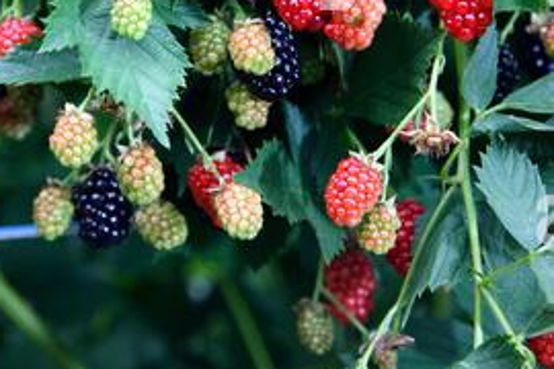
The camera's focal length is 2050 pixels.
Tell me the distance between the camera and point (483, 105). [centimeters] Roughly is fine. -> about 54 cm
If I'm looking through this camera, how far away is the thin stem at (468, 197)? [centimeters] Roughly is fine. -> about 54 cm
How far does point (312, 50) lie from the point of view of this shot? [centimeters] Roughly is fine. -> about 57 cm
Please tell me the depth of point (458, 224) as seen from the camera. [centimeters] Roughly is fine. -> about 55 cm
How far would I have to move to get from the thin stem at (468, 197) to point (255, 93) in a straight line? [centimeters] Roughly is fine. -> about 6 cm
Estimate depth: point (255, 93). [centimeters] Roughly is fine. -> about 54 cm
